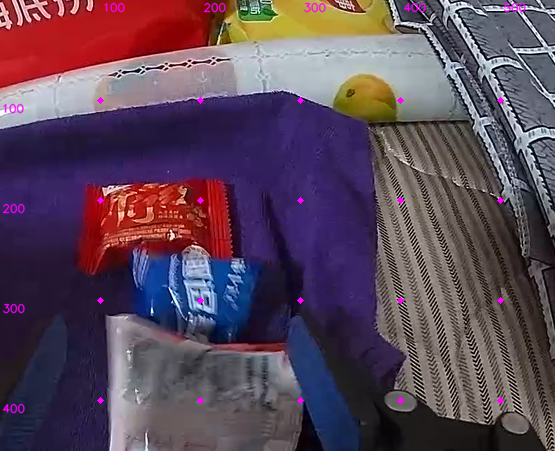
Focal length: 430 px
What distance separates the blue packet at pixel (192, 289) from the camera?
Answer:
Approx. 16.2 centimetres.
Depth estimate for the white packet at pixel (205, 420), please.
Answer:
Approx. 12.7 centimetres.
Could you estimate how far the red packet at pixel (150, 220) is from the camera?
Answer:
Approx. 18.3 centimetres.
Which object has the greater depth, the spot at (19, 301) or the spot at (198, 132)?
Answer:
The spot at (198, 132).
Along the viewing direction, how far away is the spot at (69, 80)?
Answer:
Approx. 22.0 centimetres.
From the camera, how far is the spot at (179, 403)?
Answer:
Approx. 12.8 centimetres.
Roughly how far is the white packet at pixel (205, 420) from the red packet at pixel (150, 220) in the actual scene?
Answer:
Approx. 9.4 centimetres.
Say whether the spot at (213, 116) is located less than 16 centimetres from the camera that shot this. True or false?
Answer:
False.
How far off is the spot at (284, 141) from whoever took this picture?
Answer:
Approx. 21.3 centimetres.
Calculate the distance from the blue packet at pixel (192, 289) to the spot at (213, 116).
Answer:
Approx. 10.2 centimetres.
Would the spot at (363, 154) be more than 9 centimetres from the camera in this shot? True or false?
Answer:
True.
